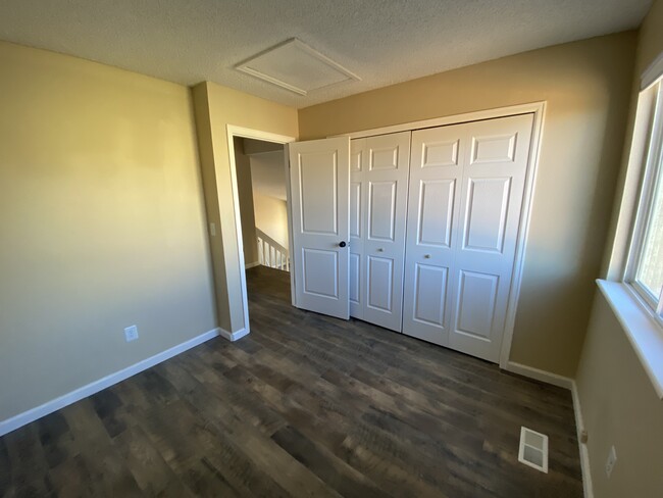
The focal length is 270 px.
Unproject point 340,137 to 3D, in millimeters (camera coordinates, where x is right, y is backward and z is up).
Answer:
(85, -2672, 1101)

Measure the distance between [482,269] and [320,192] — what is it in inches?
66.4

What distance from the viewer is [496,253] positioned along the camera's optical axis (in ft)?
6.89

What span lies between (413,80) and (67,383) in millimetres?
3480

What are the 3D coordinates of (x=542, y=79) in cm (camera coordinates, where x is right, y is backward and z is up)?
(139, -178, 112)

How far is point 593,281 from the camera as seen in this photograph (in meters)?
1.79

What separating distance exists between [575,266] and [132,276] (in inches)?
127

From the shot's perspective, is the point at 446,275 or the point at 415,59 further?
the point at 446,275

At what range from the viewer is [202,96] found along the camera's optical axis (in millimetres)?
2254

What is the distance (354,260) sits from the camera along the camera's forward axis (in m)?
2.93

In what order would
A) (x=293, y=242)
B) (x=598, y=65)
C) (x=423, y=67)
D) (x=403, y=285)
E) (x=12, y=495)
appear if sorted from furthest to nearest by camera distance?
1. (x=293, y=242)
2. (x=403, y=285)
3. (x=423, y=67)
4. (x=598, y=65)
5. (x=12, y=495)

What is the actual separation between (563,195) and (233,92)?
8.75ft

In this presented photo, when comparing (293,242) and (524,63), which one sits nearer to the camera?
(524,63)

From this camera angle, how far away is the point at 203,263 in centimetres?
259

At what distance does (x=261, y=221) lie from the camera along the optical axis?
6691 mm

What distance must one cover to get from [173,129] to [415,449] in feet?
9.42

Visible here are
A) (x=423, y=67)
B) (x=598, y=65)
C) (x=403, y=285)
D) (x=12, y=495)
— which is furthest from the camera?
(x=403, y=285)

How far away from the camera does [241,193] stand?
487 cm

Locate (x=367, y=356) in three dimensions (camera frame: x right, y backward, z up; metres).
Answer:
(0.32, -2.41, -0.95)

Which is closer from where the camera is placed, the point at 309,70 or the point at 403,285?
the point at 309,70

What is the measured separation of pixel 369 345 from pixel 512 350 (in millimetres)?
1159

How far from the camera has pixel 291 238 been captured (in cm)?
322

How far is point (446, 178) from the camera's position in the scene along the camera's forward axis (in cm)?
222
